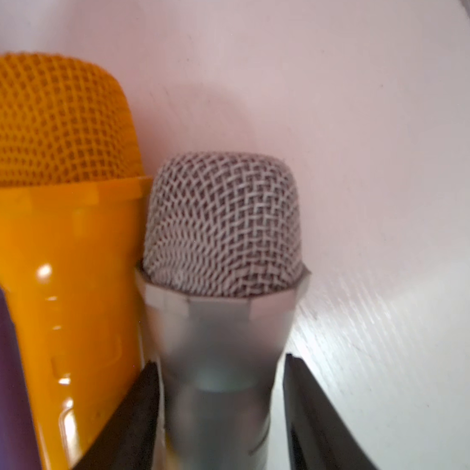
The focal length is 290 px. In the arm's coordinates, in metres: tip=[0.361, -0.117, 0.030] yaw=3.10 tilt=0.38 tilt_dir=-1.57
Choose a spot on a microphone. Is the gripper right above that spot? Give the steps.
Microphone: at (52, 197)
Where the gripper would land: (224, 349)
Offset right in the image: about -0.036 m
Offset up in the image: about 0.057 m
Image right, in the arm's axes = (cos(yaw), sin(yaw)) = (cos(3.10), sin(3.10)) = (-0.999, 0.042)
Image up, in the arm's axes = (-sin(yaw), cos(yaw)) = (-0.042, -0.999)
Move = offset right * image right + offset up * image up = -0.036 * (-0.999, 0.042) + 0.057 * (-0.042, -0.999) = (0.034, -0.058) m
Target = tip + move = (0.361, -0.117) + (0.034, -0.058) = (0.395, -0.175) m
Length of the move = sqrt(0.034^2 + (-0.058)^2) = 0.067 m
Lined up (within 0.02 m)? 0.067 >= 0.02, so no
